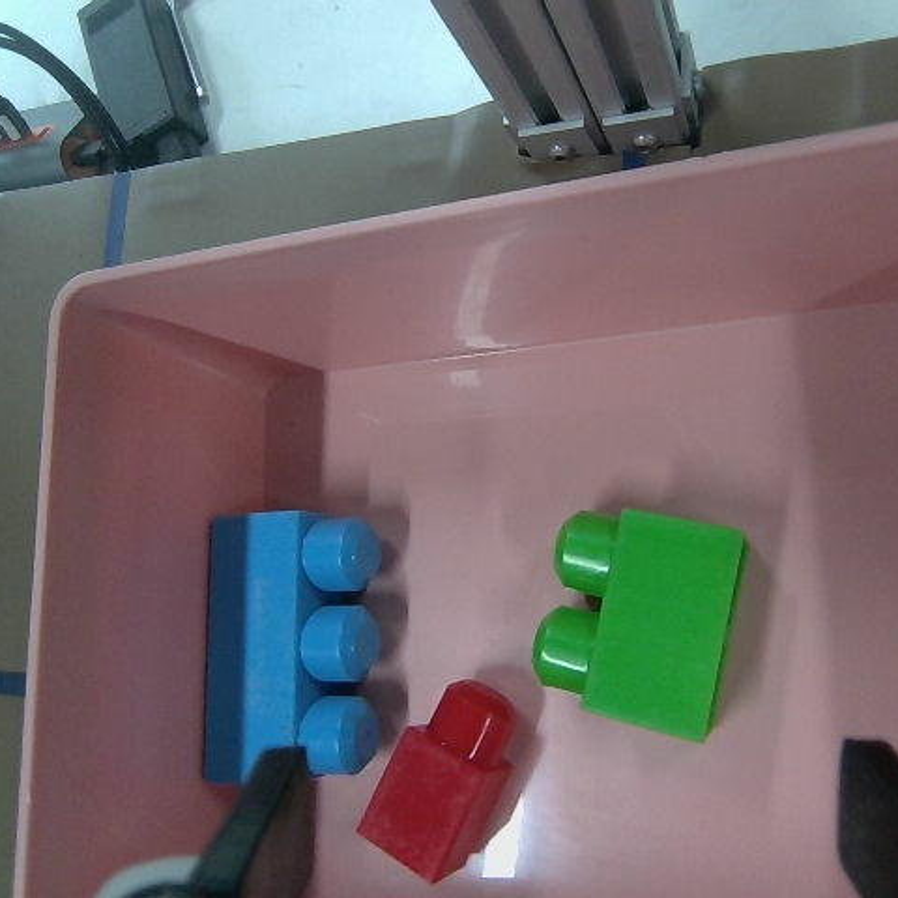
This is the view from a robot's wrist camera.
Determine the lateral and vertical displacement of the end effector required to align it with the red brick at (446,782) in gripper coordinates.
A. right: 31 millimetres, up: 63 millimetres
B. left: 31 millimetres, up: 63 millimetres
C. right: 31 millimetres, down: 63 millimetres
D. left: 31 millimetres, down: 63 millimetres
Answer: D.
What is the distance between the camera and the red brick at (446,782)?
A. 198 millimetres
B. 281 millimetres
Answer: B.
